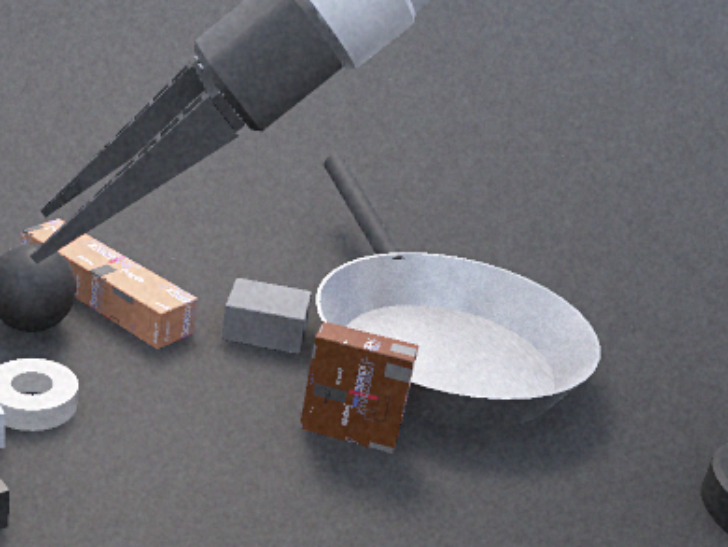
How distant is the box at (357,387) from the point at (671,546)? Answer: 25 centimetres.
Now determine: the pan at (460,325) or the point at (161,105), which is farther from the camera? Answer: The pan at (460,325).
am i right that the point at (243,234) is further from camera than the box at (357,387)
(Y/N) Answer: Y.
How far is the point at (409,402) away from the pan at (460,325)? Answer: 17 centimetres.
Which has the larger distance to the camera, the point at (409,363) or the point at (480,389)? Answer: The point at (480,389).
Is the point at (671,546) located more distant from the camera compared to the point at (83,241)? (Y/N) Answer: N.
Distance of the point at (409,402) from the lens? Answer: 90 centimetres.
